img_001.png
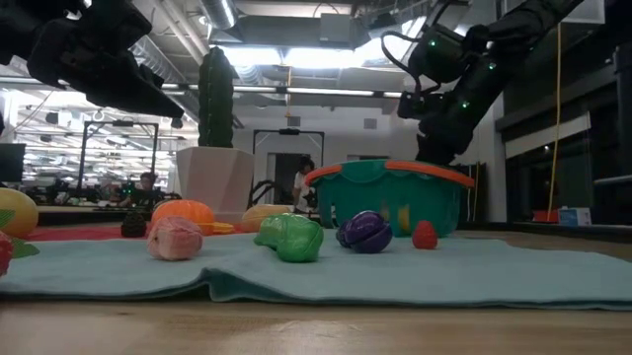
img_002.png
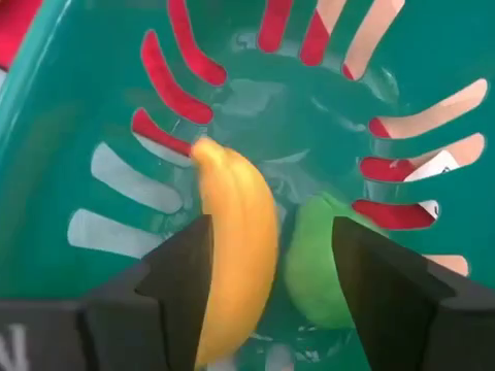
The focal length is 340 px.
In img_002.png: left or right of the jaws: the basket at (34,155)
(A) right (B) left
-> (B) left
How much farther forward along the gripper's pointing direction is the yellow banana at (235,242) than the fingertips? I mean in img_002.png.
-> 18 mm
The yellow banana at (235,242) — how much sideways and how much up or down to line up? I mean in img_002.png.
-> left: 12 mm, down: 12 mm
